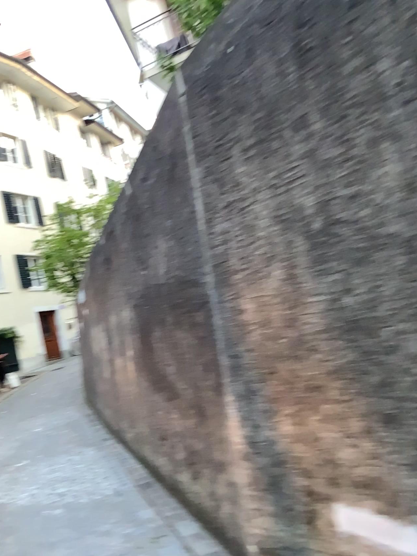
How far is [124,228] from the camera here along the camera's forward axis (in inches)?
196

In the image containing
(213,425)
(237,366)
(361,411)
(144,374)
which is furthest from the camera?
(144,374)

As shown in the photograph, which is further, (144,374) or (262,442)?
(144,374)

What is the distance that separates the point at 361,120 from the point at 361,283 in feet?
1.93

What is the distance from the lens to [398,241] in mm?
1785

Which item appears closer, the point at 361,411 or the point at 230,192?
the point at 361,411

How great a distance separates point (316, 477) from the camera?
220 cm

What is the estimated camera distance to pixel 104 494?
182 inches

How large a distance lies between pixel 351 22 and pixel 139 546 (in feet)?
10.6

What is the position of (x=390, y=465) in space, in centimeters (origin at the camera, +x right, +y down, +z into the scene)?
(64, 66, 187)

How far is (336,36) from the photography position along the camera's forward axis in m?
1.98

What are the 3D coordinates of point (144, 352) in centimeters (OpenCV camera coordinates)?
(-56, 65, 457)

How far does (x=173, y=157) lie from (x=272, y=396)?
1.63 m

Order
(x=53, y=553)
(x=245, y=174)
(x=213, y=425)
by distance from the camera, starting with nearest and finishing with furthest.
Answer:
(x=245, y=174)
(x=213, y=425)
(x=53, y=553)

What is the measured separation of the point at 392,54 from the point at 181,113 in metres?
1.56

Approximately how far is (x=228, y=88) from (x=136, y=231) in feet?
6.73

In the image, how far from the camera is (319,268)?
7.00ft

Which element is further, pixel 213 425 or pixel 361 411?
pixel 213 425

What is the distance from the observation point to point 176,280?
3481mm

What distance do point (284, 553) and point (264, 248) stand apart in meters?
1.40

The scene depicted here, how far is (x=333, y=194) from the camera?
80.2 inches

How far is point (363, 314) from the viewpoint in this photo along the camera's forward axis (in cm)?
194

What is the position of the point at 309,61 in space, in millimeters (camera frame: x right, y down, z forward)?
(405, -871, 2107)
